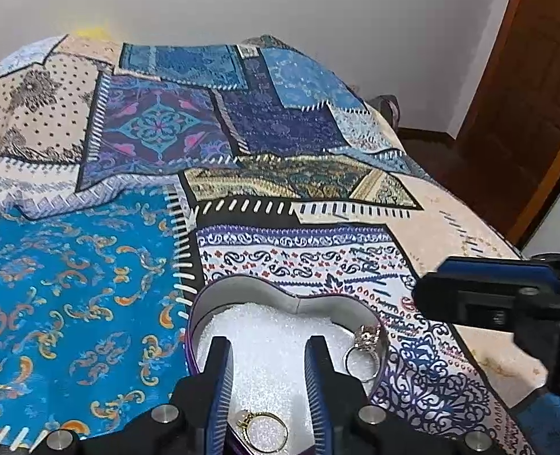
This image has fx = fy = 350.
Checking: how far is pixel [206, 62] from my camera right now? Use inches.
It's roughly 26.8 inches from the lens.
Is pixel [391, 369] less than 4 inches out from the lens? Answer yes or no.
No.
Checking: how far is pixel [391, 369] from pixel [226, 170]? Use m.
approx 0.262 metres
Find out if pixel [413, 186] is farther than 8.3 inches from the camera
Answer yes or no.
Yes.
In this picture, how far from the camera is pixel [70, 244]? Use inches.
Looks like 8.9 inches.
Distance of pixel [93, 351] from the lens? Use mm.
Maybe 168 millimetres.
